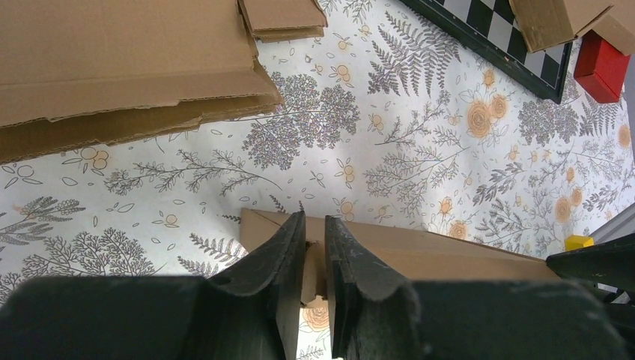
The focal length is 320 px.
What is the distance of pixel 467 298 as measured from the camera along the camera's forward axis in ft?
0.105

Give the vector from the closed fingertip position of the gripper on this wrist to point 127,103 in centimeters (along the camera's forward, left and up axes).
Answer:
(1.2, 9.5, 5.9)

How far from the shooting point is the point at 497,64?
39.5cm

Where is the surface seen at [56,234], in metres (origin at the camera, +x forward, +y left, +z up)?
(0.217, 0.179, -0.035)

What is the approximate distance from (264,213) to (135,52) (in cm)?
14.5

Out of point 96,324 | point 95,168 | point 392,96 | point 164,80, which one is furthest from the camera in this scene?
point 392,96

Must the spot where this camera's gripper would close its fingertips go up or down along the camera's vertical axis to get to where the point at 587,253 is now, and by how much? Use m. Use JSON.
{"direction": "down", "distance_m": 0.028}

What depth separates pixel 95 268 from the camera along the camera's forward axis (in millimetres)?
227

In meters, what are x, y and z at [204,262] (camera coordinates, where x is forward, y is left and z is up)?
(0.259, 0.092, -0.064)

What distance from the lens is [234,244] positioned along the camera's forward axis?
0.881ft

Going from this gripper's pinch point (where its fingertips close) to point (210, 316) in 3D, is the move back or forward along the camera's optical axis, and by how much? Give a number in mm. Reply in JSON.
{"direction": "back", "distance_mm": 109}

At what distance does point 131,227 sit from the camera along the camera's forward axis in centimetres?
23.6

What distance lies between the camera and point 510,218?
423 millimetres

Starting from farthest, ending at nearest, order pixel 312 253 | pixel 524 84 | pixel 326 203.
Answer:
1. pixel 524 84
2. pixel 326 203
3. pixel 312 253

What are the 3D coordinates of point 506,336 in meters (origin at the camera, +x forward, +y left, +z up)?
(0.030, -0.018, -0.014)

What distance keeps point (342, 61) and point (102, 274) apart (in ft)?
0.876

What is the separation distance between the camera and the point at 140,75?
211 mm

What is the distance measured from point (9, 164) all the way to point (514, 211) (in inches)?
20.25

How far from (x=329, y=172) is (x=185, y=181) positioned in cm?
12.7

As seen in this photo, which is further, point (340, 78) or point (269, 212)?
point (340, 78)

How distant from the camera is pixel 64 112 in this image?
151mm

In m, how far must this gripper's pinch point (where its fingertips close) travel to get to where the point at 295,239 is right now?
0.033

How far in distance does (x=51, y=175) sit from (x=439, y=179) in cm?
35.2

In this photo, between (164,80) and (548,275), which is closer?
(164,80)

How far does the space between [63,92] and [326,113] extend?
0.643ft

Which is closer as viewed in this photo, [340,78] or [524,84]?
[340,78]

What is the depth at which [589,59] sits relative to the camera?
0.471 metres
